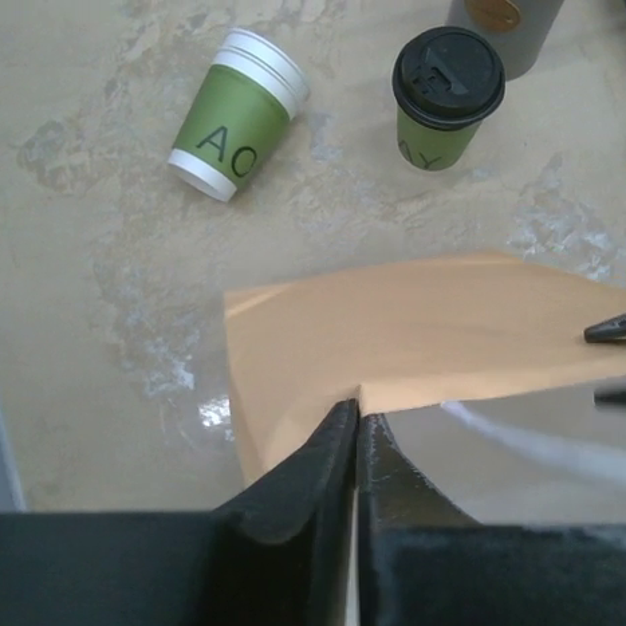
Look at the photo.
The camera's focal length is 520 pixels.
**Question:** Please say if the cup at pixel 254,90 is on the left or right of the tool.
A. left
B. right
**Answer:** A.

**Question:** Please say if the black lid at pixel 448,74 is on the left or right of the tool.
A. right
B. left
**Answer:** A.

**Question:** How far forward must the end effector still travel before its fingertips come level with the cup at pixel 254,90?
A. 1.667 meters
B. 0.780 meters
C. 0.171 meters
D. 0.365 meters
**Answer:** D.

**Question:** How far forward is the black lid at pixel 448,74, measured from the fingertips along where the gripper points?
A. 0.340 meters
B. 0.520 meters
**Answer:** A.

